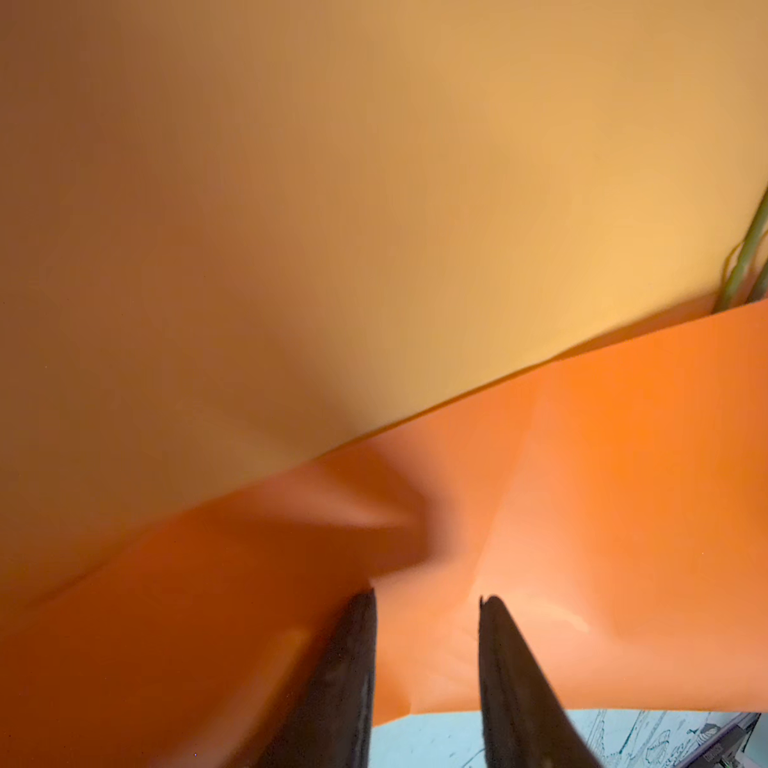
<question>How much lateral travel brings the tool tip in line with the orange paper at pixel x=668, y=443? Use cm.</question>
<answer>Right: 7.6 centimeters</answer>
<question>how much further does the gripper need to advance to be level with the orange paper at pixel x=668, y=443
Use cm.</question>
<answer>4.6 centimeters</answer>
